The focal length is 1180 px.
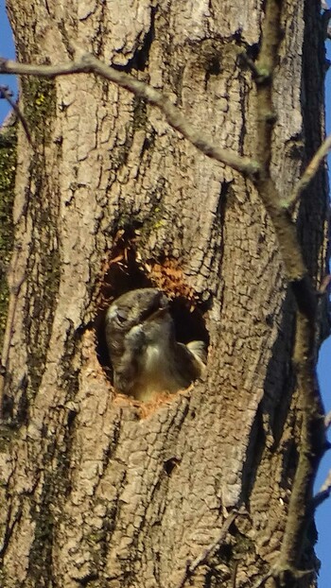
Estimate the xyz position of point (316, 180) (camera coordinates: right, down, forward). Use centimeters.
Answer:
(59, -45, 464)

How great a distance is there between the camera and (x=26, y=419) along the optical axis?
13.5ft

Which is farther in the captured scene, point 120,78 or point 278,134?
point 278,134

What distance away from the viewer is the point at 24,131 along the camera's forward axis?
14.7ft

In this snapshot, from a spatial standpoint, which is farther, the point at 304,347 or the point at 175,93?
the point at 175,93

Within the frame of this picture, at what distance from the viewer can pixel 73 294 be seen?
4230mm

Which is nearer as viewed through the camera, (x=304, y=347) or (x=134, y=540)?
(x=304, y=347)

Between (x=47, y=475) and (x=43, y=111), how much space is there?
4.52ft

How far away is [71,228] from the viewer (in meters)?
4.27

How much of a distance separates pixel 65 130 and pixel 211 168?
56 cm

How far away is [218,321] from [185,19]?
1144mm

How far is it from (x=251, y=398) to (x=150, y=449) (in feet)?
1.28

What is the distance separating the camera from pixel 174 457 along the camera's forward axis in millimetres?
4047

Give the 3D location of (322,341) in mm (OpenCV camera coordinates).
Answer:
(616, 188, 4664)

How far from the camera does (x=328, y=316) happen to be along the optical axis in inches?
185

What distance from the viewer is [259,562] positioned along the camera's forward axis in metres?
4.01

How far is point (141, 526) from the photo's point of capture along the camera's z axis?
3957mm

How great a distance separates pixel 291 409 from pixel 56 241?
1.04 m

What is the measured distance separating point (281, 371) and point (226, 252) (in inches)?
18.4

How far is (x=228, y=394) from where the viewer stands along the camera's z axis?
4133mm

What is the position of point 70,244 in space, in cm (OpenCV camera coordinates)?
(-34, -18, 426)
